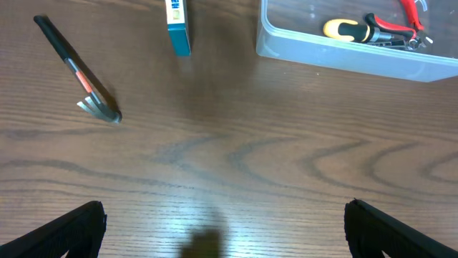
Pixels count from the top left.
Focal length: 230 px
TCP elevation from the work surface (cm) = 24
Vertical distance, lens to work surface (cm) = 34
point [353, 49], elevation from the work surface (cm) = 9
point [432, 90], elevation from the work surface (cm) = 0
